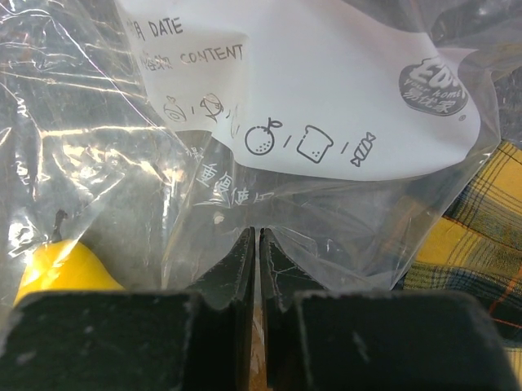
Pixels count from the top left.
To be in line with the yellow pear, the fingertips should slide 99 millimeters left.
